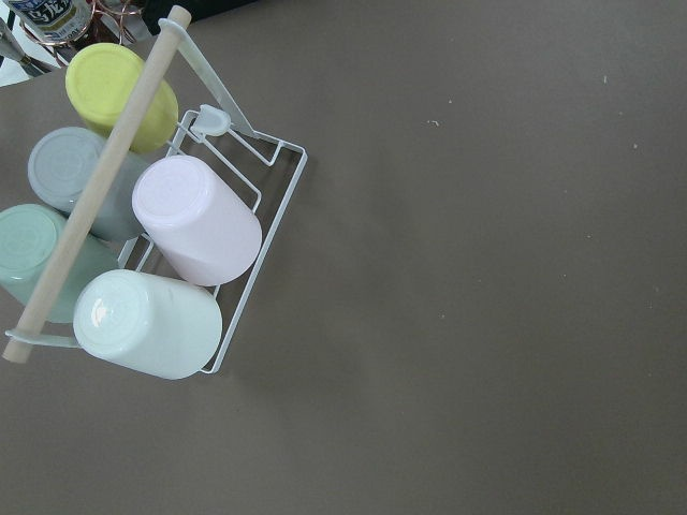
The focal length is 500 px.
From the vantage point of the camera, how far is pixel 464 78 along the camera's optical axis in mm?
492

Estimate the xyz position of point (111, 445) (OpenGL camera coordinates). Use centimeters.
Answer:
(-21.4, -17.1, -45.8)

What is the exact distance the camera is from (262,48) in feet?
1.714

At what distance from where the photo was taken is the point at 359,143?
1.609 ft

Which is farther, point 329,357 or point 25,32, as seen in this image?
point 25,32

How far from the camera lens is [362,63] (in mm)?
507

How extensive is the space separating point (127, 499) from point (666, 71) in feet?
2.092

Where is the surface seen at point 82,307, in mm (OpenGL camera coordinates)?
(-165, -30, -314)

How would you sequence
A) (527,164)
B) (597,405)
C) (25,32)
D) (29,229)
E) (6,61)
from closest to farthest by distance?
(29,229), (597,405), (527,164), (25,32), (6,61)

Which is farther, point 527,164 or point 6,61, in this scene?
point 6,61

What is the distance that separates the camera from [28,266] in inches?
12.77

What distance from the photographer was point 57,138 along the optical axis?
13.44 inches

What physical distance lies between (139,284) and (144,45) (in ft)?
1.121

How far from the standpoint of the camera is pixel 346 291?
463mm

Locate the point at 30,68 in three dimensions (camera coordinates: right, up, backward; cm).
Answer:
(-38.1, 23.4, -60.4)

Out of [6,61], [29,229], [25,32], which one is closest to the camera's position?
[29,229]

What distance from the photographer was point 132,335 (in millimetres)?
306

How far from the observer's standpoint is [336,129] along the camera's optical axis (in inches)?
19.52

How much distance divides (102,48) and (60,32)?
9.59 inches

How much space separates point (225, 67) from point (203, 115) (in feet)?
0.712

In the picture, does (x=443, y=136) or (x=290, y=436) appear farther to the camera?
(x=443, y=136)

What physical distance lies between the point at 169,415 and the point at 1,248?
8.26 inches
